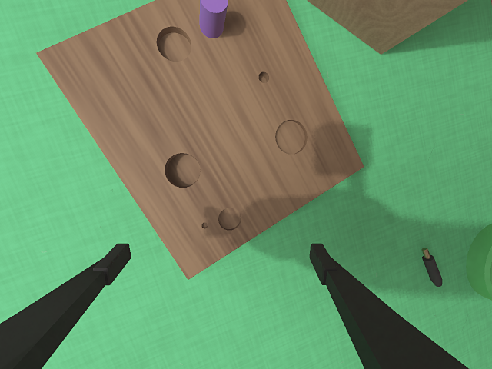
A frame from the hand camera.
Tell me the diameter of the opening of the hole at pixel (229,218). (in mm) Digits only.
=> 18
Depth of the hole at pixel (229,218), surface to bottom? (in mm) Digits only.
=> 4
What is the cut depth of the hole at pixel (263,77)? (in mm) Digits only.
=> 8
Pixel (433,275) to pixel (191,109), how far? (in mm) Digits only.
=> 287
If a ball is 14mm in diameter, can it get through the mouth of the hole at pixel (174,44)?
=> Yes.
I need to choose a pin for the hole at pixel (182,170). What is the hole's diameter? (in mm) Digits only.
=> 26
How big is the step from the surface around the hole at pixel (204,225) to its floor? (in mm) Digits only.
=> 3
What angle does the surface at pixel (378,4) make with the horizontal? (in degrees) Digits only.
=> 90
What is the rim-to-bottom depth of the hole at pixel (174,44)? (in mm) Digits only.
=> 8
